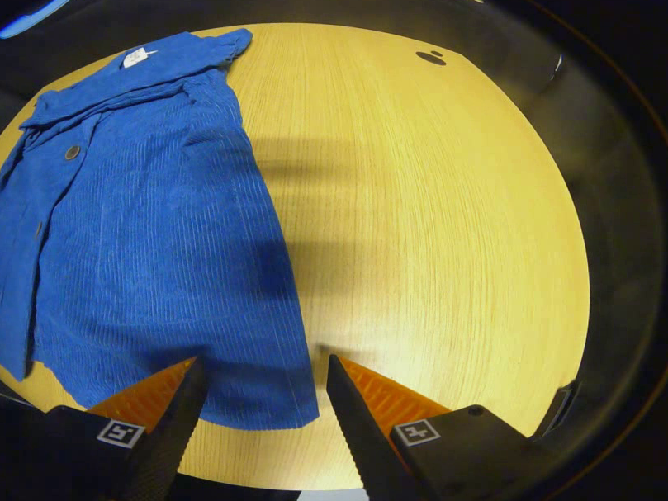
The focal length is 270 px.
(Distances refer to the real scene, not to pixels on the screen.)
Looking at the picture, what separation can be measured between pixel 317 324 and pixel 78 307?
0.172 metres

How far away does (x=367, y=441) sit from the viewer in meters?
0.079

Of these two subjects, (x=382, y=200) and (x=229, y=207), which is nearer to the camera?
(x=229, y=207)

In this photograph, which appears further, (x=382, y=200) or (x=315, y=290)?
(x=382, y=200)

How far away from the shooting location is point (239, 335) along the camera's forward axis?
0.139 meters

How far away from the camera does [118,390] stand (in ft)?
0.349

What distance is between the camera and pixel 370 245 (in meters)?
0.174

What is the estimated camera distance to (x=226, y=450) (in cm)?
12.0

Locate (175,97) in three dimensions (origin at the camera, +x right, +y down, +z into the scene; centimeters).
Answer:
(-14.6, -18.6, 19.3)

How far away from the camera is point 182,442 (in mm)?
71

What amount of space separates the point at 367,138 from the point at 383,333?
173 millimetres

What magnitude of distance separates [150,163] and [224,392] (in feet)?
0.662

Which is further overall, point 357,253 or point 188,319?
point 357,253

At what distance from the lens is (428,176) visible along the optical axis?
203 mm

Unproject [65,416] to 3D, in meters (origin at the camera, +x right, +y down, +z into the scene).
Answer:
(-0.086, 0.067, 0.035)

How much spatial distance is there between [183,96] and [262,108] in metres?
0.088

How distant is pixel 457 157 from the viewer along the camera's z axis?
22.2 centimetres
